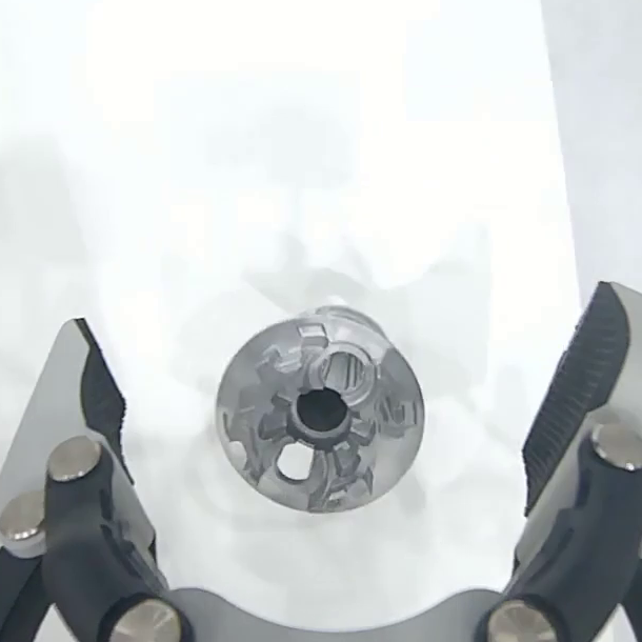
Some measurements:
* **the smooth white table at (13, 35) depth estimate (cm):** 17.7
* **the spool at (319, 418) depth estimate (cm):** 13.8
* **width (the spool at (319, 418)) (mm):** 55
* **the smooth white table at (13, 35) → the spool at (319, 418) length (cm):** 17.3
